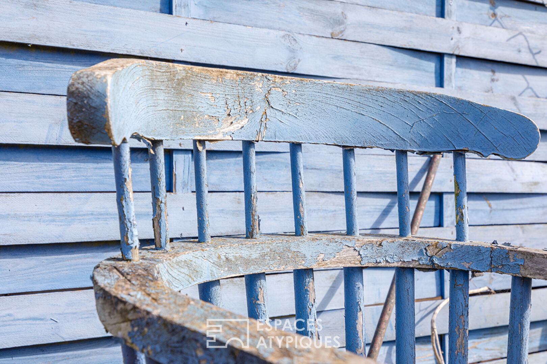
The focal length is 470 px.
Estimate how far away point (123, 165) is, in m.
0.343
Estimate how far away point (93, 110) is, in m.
0.302
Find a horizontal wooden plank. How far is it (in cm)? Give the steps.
Pixel: (280, 111)
Edges: (67, 98), (539, 134)
Size in the image = √((539 - 67)² + (134 - 98)²) = 473 px
Physical size ≈ 46.0 cm
Depth = focal length · physical size / size in the image = 470 · 46.0 / 473 = 45.7 cm
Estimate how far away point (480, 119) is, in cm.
50.6
